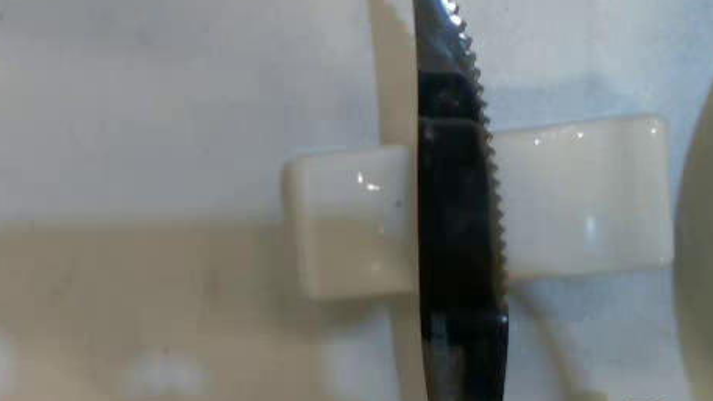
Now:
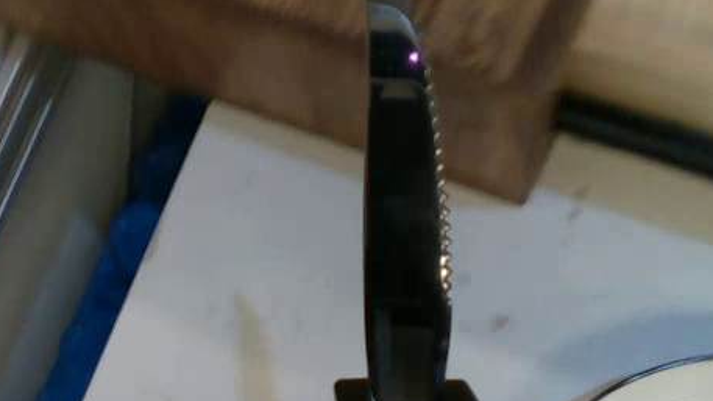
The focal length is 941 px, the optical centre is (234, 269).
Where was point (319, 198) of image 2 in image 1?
out of view
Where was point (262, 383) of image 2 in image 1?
[122, 99]
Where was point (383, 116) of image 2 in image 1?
moved
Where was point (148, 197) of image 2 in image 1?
out of view
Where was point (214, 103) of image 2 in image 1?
out of view
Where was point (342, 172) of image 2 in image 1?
out of view
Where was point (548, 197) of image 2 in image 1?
out of view
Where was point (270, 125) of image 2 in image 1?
out of view
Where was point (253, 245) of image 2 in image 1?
out of view
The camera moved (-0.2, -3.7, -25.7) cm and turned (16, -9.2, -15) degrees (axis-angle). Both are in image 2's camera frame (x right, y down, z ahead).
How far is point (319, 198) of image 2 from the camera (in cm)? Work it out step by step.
Same point in image 1: out of view, so can't triangulate
Depth by eye ≈ 49.7 cm
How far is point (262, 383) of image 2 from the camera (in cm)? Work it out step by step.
Same point in image 1: (122, 99)
Lens distortion: small
With the camera's turn undone = (122, 99) rotated by (-16, 9.2, 15) degrees = (286, 359)
Shift in x = 286 - 262 = 24 px
Pixels from centre = 286 - 234 = 52 px
Depth = (focal length * move right - pixels from centre * move ahead) / shift = (941 * (-0.2) - 52 * (-25.7)) / 24 = (-188.2 - (-1336.4)) / 24 = 1148.2 / 24 = 47.8 cm
